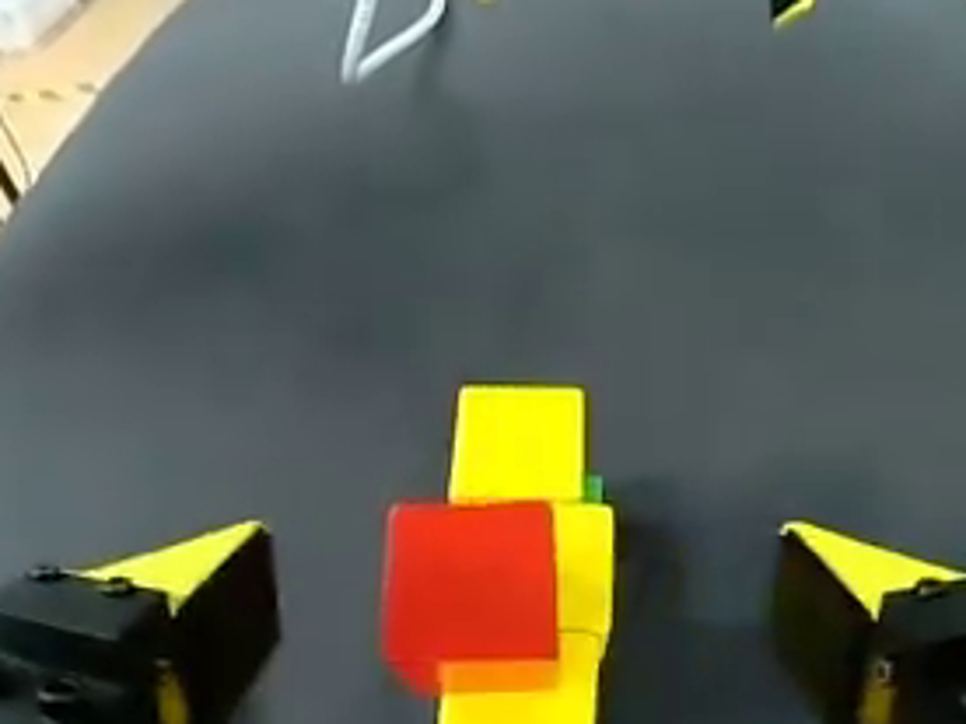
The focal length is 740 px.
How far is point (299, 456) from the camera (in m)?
0.267
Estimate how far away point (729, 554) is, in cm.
23.5
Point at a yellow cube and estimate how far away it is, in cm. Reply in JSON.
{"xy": [516, 449], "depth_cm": 16.8}
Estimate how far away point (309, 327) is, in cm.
31.0
